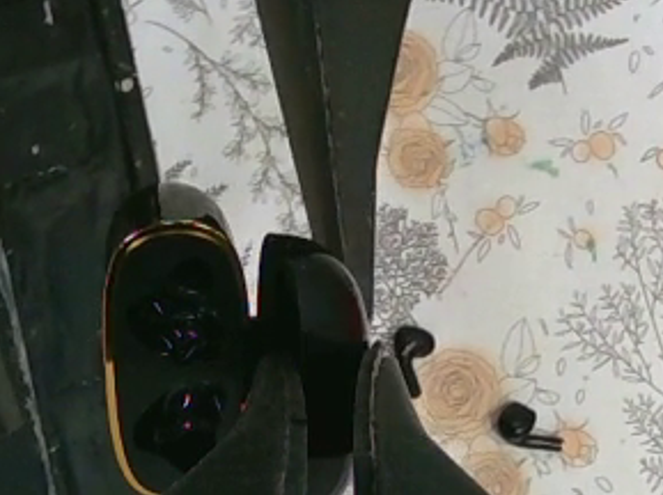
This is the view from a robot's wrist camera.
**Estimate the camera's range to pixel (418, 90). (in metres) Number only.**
0.407

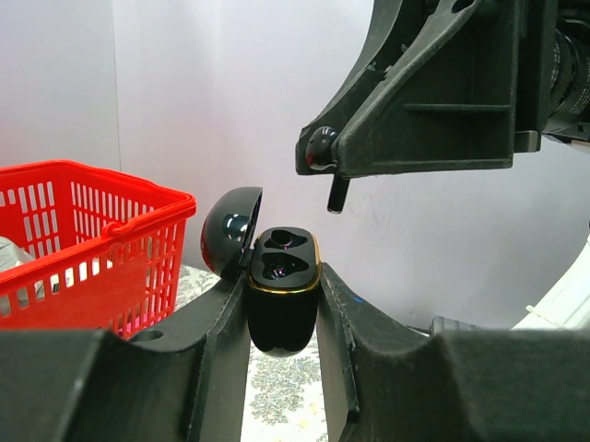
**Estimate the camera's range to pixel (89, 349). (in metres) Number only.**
0.033

